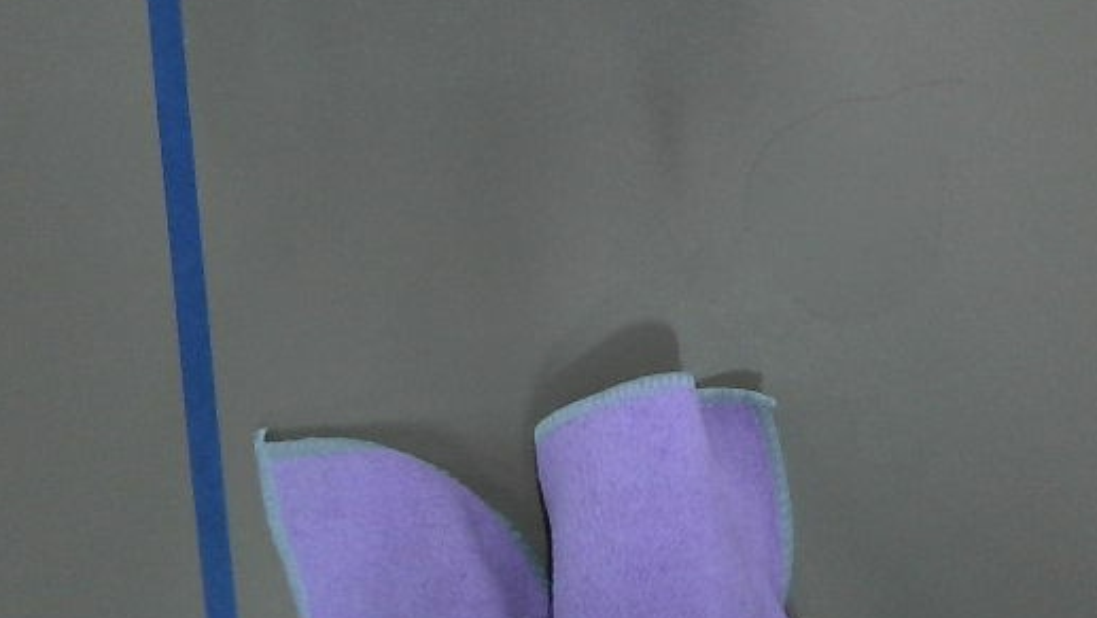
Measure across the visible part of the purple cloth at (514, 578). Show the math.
Physical span ≈ 15.7 cm
Opposite edges: (300, 610), (791, 537)
Apparent span = √((791 − 300)² + (610 − 537)²) = 496 px
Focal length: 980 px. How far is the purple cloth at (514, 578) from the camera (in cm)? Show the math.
Distance from the camera = focal length × physical span ÷ apparent span = 980 × 15.7 ÷ 496 = 31.0 cm
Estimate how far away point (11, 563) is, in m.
0.314
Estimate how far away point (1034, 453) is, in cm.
31.1
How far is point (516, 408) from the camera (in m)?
0.311
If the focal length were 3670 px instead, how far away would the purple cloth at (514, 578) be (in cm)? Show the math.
Distance from the camera = focal length × physical span ÷ apparent span = 3670 × 15.7 ÷ 496 = 116.2 cm
